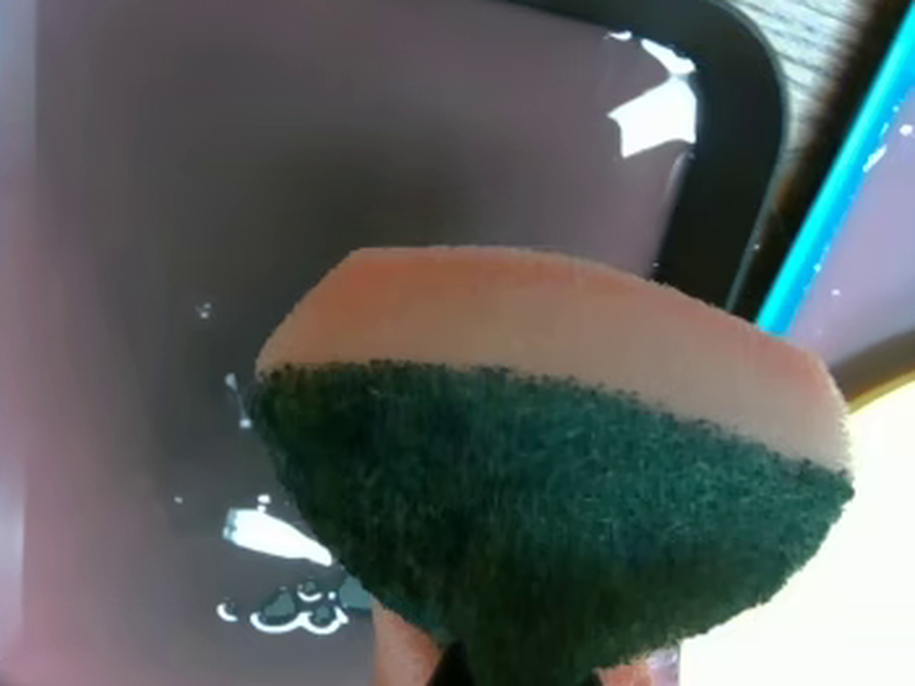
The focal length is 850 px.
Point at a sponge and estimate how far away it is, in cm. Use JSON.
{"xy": [556, 444], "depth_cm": 7.1}
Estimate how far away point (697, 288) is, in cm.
21.7
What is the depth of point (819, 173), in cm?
20.6
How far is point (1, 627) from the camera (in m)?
0.26
